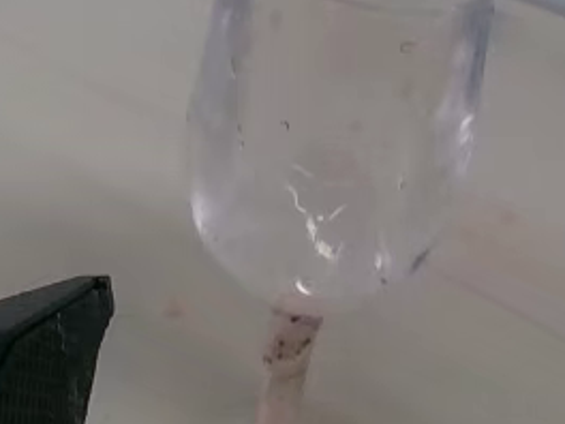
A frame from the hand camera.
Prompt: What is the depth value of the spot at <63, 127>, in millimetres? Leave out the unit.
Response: 441

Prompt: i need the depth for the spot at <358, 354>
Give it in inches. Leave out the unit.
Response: 12.9

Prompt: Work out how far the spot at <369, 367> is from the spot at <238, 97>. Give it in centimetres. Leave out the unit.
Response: 16.1

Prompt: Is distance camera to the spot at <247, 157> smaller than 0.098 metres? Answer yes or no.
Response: no

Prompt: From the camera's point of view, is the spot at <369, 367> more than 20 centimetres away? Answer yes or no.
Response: yes

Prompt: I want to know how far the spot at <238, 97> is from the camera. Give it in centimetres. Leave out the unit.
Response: 19.3

